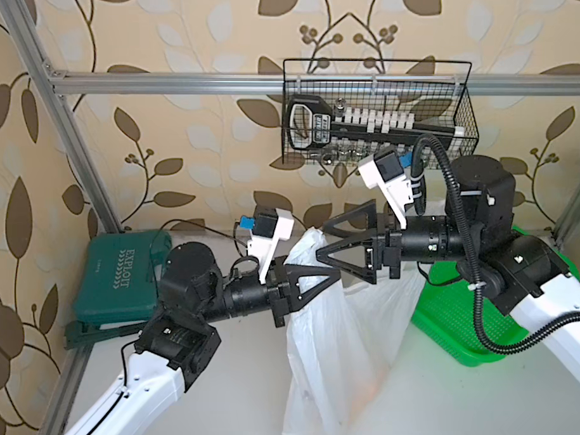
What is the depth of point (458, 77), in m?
0.935
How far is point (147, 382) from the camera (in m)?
0.512
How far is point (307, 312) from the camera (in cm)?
64.7
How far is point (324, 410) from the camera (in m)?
0.697
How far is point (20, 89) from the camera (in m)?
0.897
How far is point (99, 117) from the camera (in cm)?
102.7
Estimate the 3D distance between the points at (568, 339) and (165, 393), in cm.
43.1
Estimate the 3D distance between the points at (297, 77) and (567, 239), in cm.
83.6
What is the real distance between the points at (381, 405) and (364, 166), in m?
0.554
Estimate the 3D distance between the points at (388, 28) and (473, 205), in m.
0.533
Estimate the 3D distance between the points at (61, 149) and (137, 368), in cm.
74.1
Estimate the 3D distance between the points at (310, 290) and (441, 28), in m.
0.591
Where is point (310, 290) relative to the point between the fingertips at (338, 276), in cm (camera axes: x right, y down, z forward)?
-3.9, 2.0, 0.2
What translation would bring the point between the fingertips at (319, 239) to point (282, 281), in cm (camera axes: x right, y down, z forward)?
-4.7, 5.5, -2.8
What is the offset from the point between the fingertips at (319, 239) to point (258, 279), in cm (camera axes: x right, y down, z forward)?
-7.7, 5.3, -1.7
